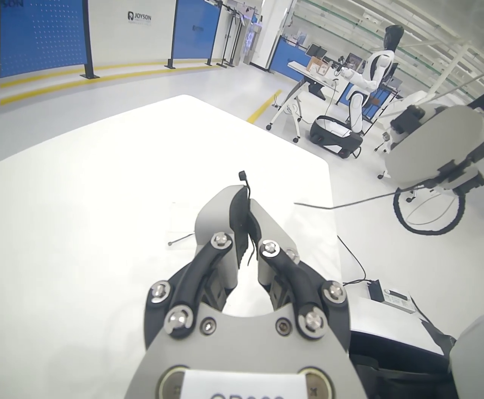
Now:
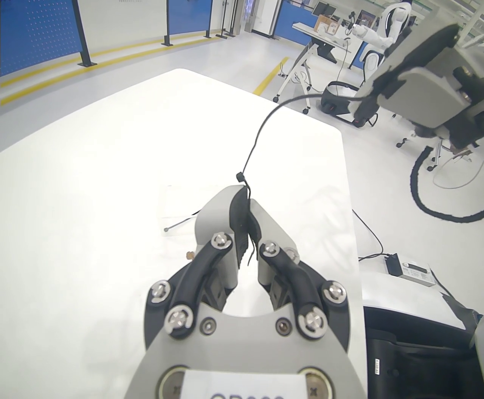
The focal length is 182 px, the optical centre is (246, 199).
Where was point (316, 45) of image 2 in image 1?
[307, 83]
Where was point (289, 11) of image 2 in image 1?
[284, 49]
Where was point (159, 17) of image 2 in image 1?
[165, 42]
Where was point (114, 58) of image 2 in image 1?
[117, 74]
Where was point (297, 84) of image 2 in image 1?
[289, 115]
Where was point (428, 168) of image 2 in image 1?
[407, 199]
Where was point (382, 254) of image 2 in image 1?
[365, 280]
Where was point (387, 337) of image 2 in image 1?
[370, 363]
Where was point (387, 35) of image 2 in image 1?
[371, 79]
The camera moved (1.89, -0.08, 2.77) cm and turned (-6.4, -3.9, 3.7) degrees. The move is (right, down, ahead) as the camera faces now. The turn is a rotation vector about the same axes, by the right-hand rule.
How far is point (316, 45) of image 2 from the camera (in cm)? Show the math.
Match in image 1: (307, 83)
Lens distortion: too large to triangulate
Depth ≈ 177.2 cm
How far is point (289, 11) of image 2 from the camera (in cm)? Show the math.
Match in image 1: (284, 49)
Lens distortion: too large to triangulate
Depth ≈ 421.2 cm
